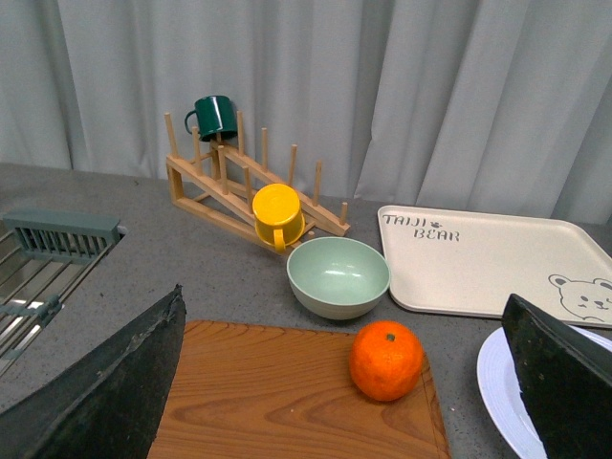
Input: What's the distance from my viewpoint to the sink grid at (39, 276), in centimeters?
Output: 62.1 cm.
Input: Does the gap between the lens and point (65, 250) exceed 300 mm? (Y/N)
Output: Y.
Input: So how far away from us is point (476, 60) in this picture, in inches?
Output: 23.7 in.
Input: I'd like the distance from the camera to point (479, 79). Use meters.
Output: 0.617 m.
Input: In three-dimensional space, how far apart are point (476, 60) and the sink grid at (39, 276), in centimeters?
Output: 78.9 cm.
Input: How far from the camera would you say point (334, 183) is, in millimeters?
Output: 762 mm.
